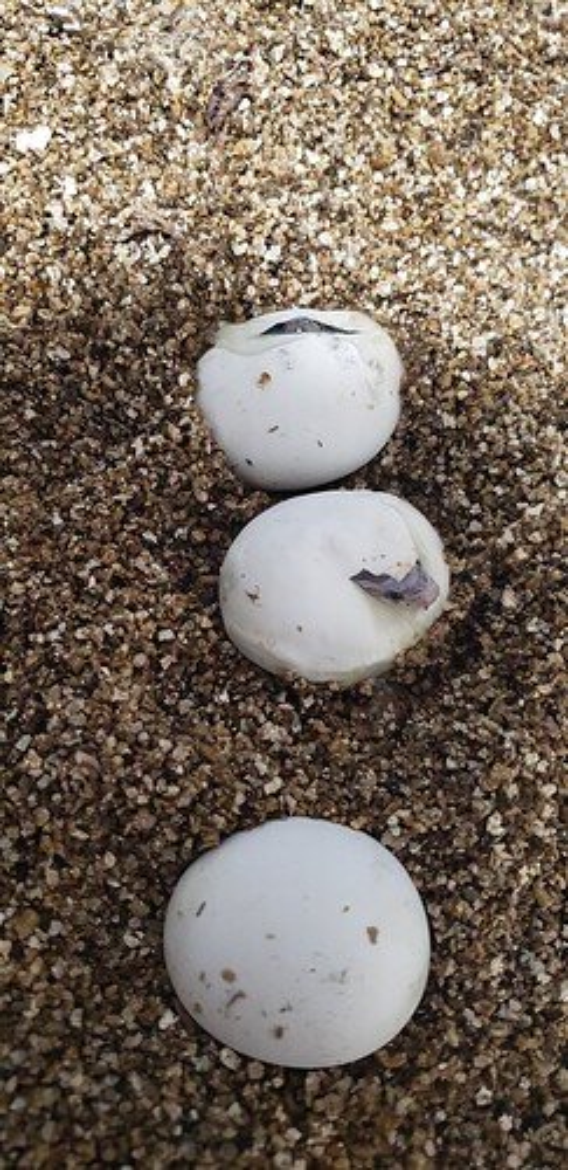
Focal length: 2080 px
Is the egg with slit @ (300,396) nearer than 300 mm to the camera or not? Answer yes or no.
no
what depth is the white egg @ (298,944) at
318 mm
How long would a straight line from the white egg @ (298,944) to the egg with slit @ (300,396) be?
96 mm
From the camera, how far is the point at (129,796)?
343 mm
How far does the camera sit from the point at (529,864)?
346 mm
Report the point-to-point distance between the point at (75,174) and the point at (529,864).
156 mm
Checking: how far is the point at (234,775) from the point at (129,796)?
18 mm
